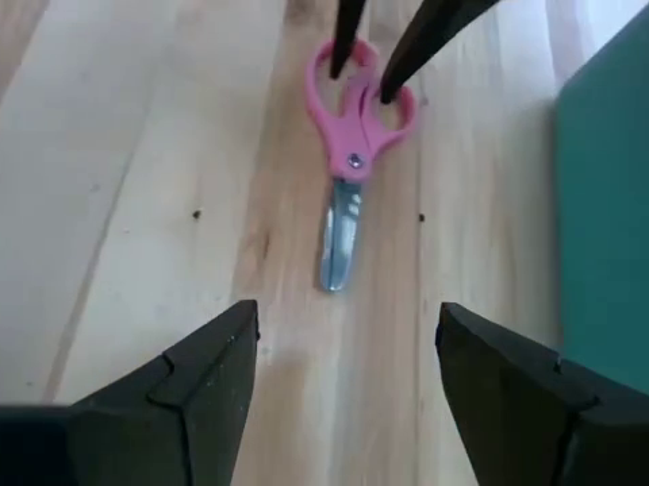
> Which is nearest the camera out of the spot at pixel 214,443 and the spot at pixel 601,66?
spot at pixel 214,443
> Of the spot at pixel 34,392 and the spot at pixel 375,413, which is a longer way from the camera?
spot at pixel 375,413
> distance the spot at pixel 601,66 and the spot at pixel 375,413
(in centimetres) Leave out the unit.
20.6
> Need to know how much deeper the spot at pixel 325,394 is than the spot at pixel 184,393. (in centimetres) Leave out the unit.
9.2
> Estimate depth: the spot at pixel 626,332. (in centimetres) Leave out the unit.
16.7
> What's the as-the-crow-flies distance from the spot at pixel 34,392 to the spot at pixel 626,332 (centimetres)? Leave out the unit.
20.1
